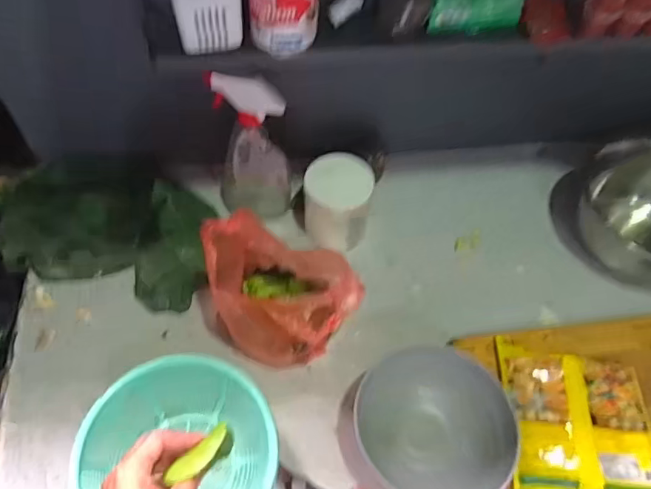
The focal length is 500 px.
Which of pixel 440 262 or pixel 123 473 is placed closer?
pixel 123 473

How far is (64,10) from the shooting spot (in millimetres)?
630

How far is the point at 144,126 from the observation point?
2.399ft

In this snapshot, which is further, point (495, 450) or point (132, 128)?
point (132, 128)

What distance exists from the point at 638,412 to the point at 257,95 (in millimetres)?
555

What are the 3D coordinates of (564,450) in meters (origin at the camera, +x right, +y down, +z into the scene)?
(0.249, 0.214, 0.534)

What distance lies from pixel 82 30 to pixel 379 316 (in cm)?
54.8

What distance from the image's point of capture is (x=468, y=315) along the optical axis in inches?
26.45

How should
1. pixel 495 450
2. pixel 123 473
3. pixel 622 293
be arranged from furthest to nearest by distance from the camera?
pixel 622 293 > pixel 495 450 > pixel 123 473

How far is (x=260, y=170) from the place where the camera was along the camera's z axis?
27.65 inches

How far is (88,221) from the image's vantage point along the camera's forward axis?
0.683 m

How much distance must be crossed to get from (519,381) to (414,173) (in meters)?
0.346

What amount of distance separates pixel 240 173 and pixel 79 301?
27.6 centimetres

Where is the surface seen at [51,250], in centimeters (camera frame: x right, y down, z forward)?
(-36.7, 0.8, 65.3)

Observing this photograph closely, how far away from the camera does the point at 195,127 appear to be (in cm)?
74.2

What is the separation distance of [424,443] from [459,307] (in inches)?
7.87

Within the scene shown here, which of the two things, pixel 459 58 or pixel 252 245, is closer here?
pixel 252 245

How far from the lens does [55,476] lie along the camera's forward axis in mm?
520

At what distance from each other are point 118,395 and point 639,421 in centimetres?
55.6

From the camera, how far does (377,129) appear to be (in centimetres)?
80.0

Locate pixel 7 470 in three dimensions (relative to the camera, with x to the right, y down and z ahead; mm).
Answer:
(-337, 240, 516)

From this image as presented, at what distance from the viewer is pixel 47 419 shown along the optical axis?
551 millimetres

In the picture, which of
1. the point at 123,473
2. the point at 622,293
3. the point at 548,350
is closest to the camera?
the point at 123,473
